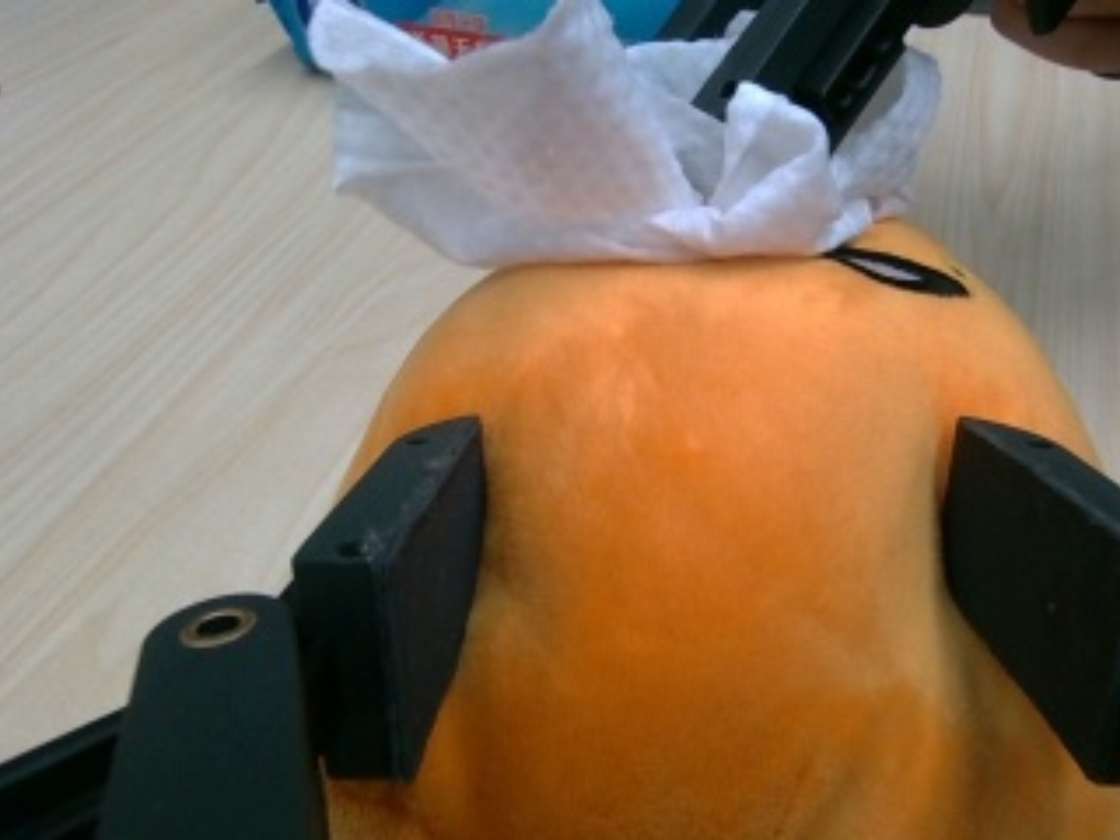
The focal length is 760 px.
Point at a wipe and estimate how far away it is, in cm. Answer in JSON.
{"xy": [610, 141], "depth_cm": 10.1}
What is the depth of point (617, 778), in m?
0.081
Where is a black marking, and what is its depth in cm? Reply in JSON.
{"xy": [894, 267], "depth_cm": 10.4}
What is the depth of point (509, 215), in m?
0.101
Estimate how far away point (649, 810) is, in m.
0.080
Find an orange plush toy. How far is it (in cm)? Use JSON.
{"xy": [698, 579], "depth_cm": 8.3}
